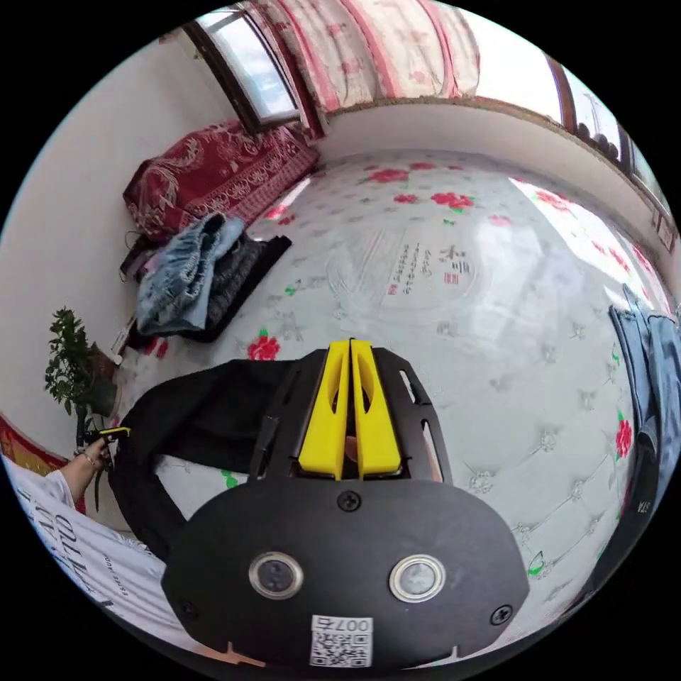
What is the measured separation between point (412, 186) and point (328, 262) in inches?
19.56

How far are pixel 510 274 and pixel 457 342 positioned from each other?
0.717ft

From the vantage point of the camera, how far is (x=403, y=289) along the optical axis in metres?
0.359

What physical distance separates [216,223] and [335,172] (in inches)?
35.97

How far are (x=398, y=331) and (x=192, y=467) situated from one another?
0.488 meters

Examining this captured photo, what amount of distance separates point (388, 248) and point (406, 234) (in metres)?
0.074

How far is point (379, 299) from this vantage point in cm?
36.4

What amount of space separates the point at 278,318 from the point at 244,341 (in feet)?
0.312

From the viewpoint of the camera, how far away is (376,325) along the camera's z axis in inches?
13.34

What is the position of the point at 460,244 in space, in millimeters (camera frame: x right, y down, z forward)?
(275, -239, 376)

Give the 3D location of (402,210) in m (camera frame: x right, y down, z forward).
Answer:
(0.182, -0.411, 0.497)

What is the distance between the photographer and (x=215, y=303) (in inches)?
13.79

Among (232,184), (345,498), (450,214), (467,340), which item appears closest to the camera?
(345,498)

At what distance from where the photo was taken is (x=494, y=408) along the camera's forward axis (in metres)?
0.222

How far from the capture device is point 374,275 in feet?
1.300

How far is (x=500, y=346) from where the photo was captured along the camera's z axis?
0.841 ft

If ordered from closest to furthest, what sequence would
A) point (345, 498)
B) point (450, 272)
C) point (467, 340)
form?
point (345, 498) < point (467, 340) < point (450, 272)

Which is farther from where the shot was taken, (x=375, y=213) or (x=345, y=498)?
(x=375, y=213)

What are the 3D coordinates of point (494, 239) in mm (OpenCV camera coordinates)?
(371, -264, 357)

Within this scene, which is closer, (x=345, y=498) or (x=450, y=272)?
(x=345, y=498)

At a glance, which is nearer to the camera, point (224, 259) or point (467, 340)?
point (467, 340)

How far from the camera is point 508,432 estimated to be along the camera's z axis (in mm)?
199

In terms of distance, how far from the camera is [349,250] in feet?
1.512
